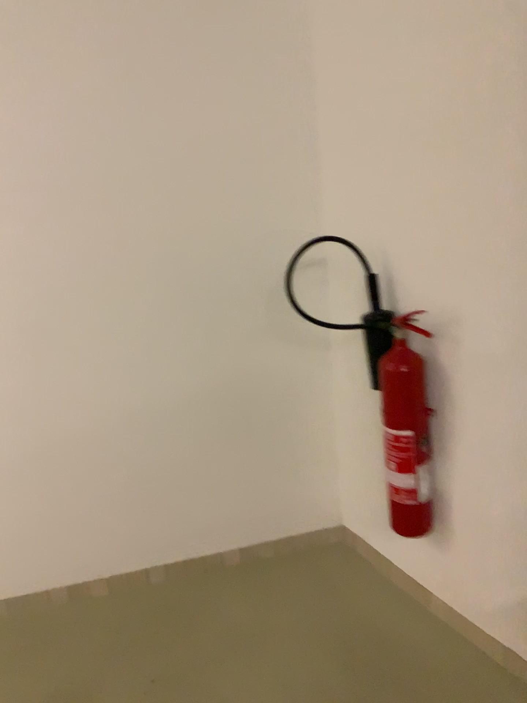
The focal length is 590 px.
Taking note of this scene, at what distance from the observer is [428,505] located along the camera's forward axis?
1.85 metres

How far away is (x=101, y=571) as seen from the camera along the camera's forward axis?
2.24 metres

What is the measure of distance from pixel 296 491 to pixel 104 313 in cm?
105

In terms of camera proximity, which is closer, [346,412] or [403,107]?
[403,107]

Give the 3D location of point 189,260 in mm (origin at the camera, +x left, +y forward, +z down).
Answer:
(259, 2084, -294)

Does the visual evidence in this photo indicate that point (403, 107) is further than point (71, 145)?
No

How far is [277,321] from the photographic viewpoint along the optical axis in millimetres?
2219

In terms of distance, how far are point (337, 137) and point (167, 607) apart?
1.78 meters

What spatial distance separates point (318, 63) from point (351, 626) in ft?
6.26

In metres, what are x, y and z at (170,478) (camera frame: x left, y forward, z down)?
(0.35, 2.25, 0.51)

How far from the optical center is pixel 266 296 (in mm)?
2191

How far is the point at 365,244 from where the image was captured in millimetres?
1982

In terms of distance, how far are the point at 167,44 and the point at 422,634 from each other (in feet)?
6.91

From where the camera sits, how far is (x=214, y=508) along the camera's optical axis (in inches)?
91.5

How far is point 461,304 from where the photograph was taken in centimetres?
165

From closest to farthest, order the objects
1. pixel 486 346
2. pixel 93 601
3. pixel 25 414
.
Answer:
pixel 486 346 < pixel 25 414 < pixel 93 601

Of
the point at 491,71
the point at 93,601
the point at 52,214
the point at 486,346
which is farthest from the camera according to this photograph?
the point at 93,601

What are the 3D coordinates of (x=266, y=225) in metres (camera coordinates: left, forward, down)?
(-0.01, 2.12, -0.43)

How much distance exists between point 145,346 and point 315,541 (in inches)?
43.5

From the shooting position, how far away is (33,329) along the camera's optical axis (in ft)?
6.60

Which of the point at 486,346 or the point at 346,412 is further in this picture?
the point at 346,412

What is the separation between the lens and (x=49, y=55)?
72.3 inches

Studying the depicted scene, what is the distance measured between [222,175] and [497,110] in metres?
0.94
